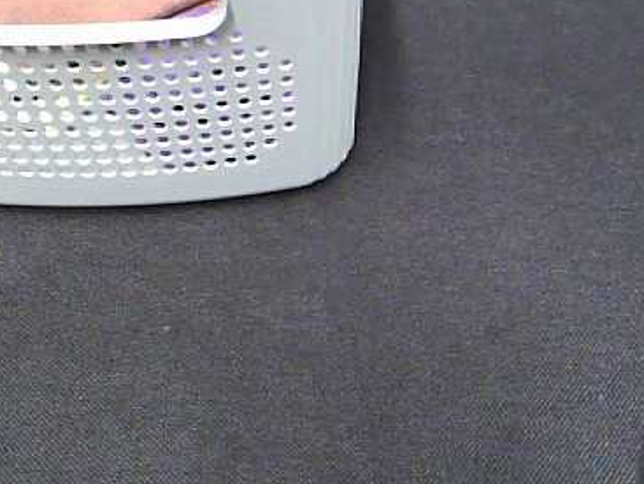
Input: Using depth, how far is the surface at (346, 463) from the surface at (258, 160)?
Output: Around 147mm
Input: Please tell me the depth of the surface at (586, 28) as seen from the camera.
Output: Around 514mm
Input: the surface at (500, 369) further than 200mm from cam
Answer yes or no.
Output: Yes
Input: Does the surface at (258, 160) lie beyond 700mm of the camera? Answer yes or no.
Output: No
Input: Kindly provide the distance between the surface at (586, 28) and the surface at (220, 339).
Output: Around 291mm
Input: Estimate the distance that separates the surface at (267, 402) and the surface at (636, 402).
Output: Around 156mm
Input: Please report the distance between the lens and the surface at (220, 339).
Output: Around 395mm
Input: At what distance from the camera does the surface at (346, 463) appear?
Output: Around 360mm
